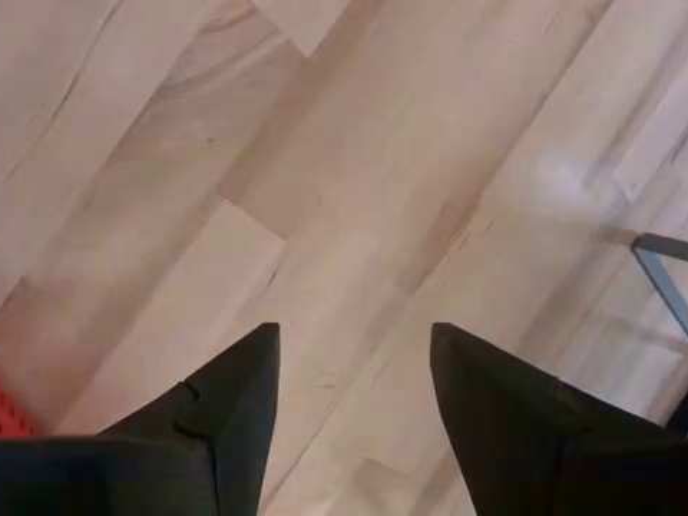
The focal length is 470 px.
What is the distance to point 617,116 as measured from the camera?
1.130 ft

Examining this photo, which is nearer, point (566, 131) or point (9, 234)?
point (9, 234)

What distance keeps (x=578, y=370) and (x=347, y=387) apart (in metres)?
0.227

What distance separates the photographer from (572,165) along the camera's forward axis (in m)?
0.335

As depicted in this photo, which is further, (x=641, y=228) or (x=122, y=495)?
(x=641, y=228)

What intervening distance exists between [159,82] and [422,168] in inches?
5.88

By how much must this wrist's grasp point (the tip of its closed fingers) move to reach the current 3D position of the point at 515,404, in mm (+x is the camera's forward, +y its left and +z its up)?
(-38, -21, -3)

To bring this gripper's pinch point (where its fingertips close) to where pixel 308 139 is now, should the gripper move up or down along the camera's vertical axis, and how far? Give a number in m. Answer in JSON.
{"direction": "up", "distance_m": 0.080}

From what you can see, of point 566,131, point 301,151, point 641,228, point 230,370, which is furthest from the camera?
point 641,228

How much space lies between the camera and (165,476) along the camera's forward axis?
43 mm

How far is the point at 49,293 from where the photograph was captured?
0.198m

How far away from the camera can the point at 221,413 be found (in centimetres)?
6.2

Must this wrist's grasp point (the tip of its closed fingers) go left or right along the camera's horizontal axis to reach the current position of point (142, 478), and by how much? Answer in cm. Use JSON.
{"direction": "left", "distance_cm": 2.2}

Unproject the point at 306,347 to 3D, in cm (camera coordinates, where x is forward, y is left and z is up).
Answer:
(26.7, 2.2, -5.2)

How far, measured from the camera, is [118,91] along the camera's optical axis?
0.632 ft

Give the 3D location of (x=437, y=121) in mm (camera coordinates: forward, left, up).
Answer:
(272, -54, 79)

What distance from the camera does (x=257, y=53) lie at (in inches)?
8.51

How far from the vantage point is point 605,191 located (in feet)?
1.176

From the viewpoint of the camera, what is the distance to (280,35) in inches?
8.63

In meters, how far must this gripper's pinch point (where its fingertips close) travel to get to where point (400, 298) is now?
0.184

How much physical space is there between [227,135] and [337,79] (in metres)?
0.065

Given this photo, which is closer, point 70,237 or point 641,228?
point 70,237

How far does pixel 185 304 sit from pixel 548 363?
0.292 meters

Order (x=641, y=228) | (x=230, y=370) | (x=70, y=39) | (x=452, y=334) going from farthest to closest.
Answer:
(x=641, y=228) → (x=70, y=39) → (x=452, y=334) → (x=230, y=370)

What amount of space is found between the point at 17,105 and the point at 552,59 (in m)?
0.298

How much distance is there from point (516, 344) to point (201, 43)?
294 millimetres

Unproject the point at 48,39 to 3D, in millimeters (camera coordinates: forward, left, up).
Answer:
(177, 117, 87)
